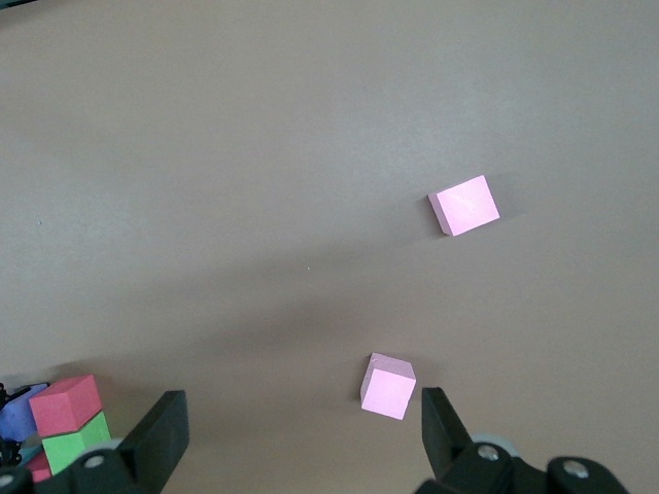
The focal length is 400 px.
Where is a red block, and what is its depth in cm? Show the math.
Pixel: (65, 406)
Edge pixels: (59, 381), (74, 431)
Apparent size = √((74 - 59)² + (431 - 381)²) = 52 px
Actual size ≈ 8.1 cm
Distance = focal length · actual size / apparent size = 400 · 8.1 / 52 = 62.3 cm
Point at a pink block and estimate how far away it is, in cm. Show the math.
Pixel: (465, 206)
Edge pixels: (456, 186), (472, 227)
Apparent size = √((472 - 456)² + (227 - 186)²) = 44 px
Actual size ≈ 5.6 cm
Distance = focal length · actual size / apparent size = 400 · 5.6 / 44 = 50.9 cm
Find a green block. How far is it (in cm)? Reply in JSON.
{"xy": [63, 448], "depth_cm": 58.8}
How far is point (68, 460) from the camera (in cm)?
58.9
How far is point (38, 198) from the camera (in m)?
0.60
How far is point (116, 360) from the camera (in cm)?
62.3
